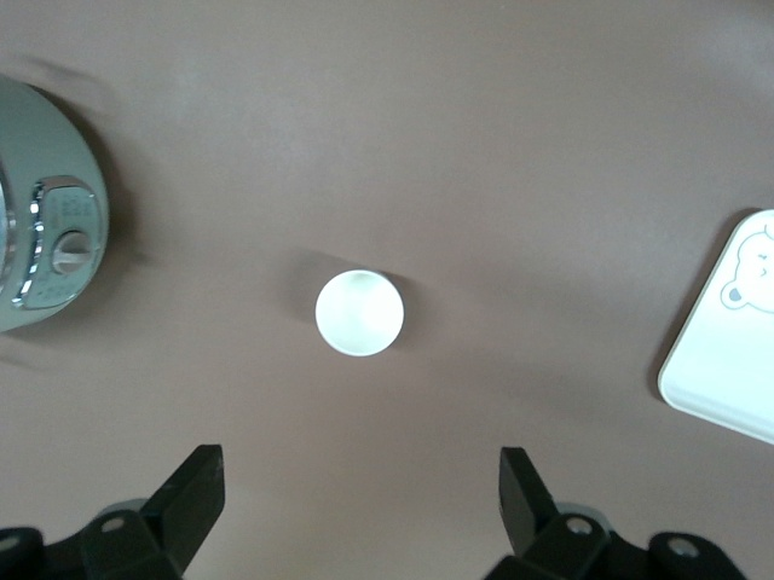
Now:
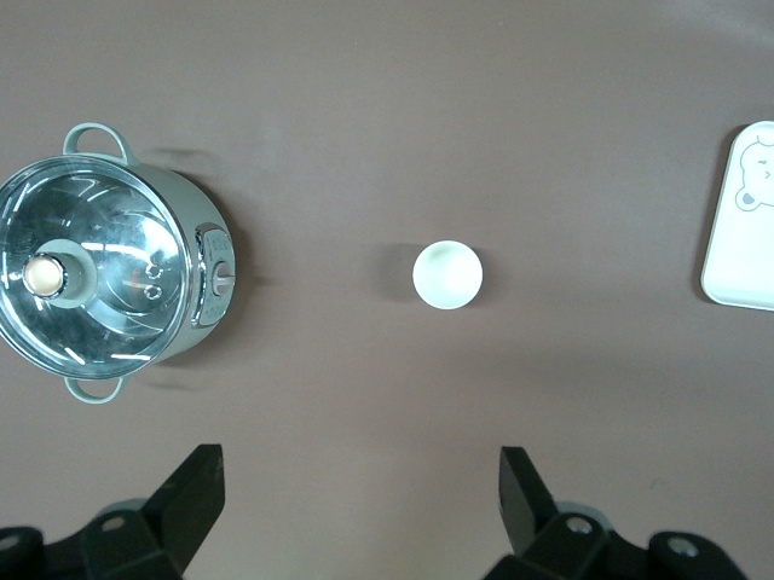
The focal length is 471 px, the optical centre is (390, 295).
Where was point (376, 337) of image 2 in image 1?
[270, 357]
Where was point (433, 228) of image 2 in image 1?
[364, 243]
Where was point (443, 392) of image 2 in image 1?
[336, 435]
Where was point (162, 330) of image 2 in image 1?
out of view
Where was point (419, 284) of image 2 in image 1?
[320, 319]
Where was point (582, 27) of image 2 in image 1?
[599, 38]
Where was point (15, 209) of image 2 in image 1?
out of view
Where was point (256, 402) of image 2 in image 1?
[112, 401]
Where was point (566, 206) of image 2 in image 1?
[528, 253]
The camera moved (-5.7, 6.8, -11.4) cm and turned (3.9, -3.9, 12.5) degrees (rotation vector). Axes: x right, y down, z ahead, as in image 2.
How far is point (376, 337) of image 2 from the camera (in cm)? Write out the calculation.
Match in image 1: (270, 357)
Lens distortion: small
Corrected for the turn = (270, 357) rotated by (-3.9, 3.9, -12.5) degrees = (322, 410)
Parallax in y = 410 - 337 = 73 px
Pixels from centre = 410 - 295 = 115 px
Depth = (focal length * move down - pixels from centre * move ahead) / parallax = (471 * 6.8 - 115 * (-11.4)) / 73 = (3202.8 - (-1311)) / 73 = 4513.8 / 73 = 61.8 cm
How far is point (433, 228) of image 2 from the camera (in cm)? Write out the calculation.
Match in image 1: (364, 243)
Lens distortion: small
Corrected for the turn = (364, 243) rotated by (-3.9, 3.9, -12.5) degrees = (389, 278)
Parallax in y = 278 - 228 = 50 px
Pixels from centre = 278 - 295 = -17 px
Depth = (focal length * move down - pixels from centre * move ahead) / parallax = (471 * 6.8 - (-17) * (-11.4)) / 50 = (3202.8 - 193.8) / 50 = 3009 / 50 = 60.2 cm
